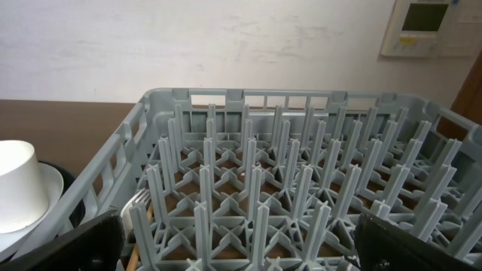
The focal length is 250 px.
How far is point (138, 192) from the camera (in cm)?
31.9
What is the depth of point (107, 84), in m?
0.602
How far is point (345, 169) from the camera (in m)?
0.393
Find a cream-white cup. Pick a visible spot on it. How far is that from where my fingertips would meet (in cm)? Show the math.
Where the fingertips would meet: at (238, 224), depth ≈ 9.5 cm
Cream-white cup: at (24, 196), depth ≈ 24.8 cm
Forward = object depth - fingertip depth = 24.8 - 9.5 = 15.3 cm
Right of the fingertips ≈ -22.0 cm
Down from the fingertips ≈ 2.9 cm
Distance = sqrt(forward^2 + right^2 + down^2) = sqrt(15.3^2 + (-22.0)^2 + 2.9^2) = 27.0 cm
